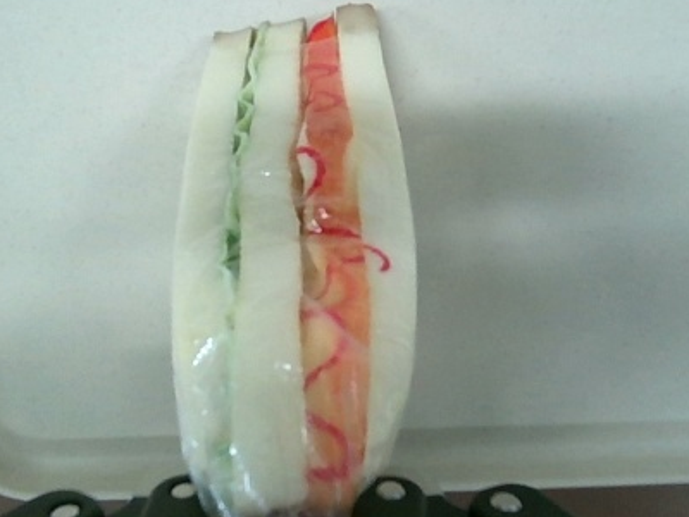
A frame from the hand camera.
**Give the pixel coordinates of a sandwich.**
(298, 269)

**Locate the tray with one point.**
(615, 9)

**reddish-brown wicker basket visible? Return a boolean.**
False

**Find which of the spot at pixel (684, 488) and the spot at pixel (95, 147) lies farther from the camera.**
The spot at pixel (684, 488).

